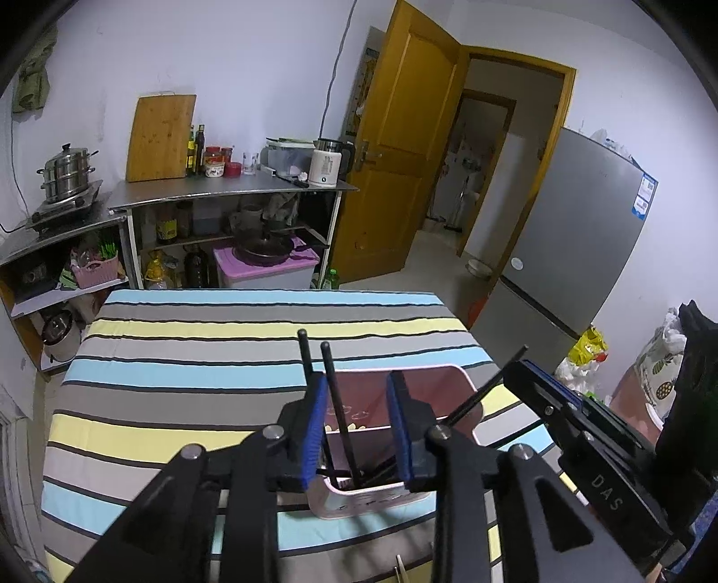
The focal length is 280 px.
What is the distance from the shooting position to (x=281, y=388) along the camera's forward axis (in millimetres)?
344

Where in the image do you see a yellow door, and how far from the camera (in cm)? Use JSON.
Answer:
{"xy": [404, 135], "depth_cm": 143.7}

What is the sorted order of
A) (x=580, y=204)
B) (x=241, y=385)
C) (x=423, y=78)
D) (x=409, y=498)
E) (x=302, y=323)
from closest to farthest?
(x=409, y=498), (x=241, y=385), (x=302, y=323), (x=580, y=204), (x=423, y=78)

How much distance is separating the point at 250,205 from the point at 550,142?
1781 mm

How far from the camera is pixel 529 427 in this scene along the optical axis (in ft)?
1.174

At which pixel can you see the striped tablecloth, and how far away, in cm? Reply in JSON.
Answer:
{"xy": [202, 359], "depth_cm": 34.4}

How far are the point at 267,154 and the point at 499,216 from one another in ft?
7.858

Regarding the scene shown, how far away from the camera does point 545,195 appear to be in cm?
87.1

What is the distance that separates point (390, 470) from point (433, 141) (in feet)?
6.516

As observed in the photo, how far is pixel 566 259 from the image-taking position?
2.866 ft

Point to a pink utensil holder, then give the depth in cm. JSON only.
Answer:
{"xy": [442, 379], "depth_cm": 26.0}

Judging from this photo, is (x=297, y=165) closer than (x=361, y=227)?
Yes

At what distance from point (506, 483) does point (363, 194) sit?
165.3 cm

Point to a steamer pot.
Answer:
[67, 173]

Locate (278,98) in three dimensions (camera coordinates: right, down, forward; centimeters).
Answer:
(-42.0, -115.8, 115.4)

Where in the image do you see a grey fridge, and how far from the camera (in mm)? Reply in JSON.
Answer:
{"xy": [584, 233], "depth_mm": 783}

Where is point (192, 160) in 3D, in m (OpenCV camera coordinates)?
(-0.805, -0.733, 1.052)

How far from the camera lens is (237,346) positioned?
0.385m

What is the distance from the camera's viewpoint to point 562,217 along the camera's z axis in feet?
2.756

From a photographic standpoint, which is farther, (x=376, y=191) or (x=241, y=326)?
(x=376, y=191)

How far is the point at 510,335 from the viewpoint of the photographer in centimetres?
114.3

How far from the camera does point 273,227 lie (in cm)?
145.8
